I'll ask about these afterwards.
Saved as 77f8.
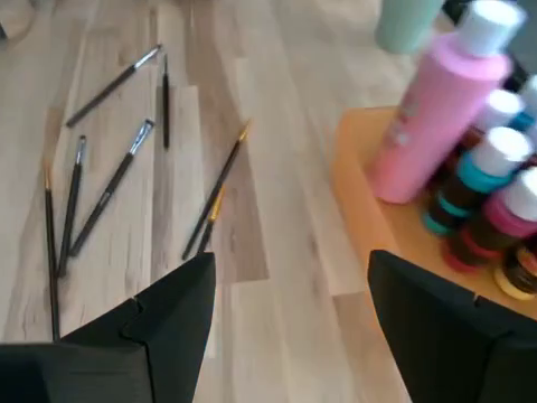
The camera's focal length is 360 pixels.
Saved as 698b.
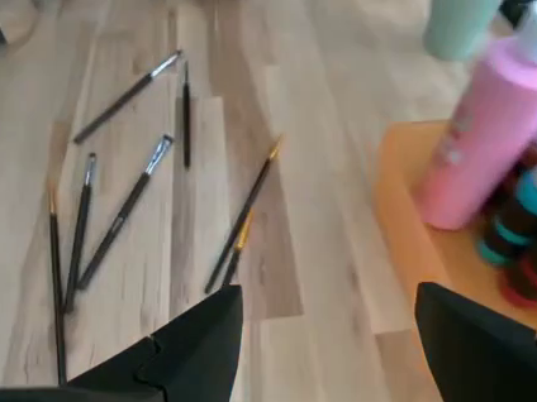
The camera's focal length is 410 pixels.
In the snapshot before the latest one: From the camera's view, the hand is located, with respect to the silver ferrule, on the right.
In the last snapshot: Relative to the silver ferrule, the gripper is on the right.
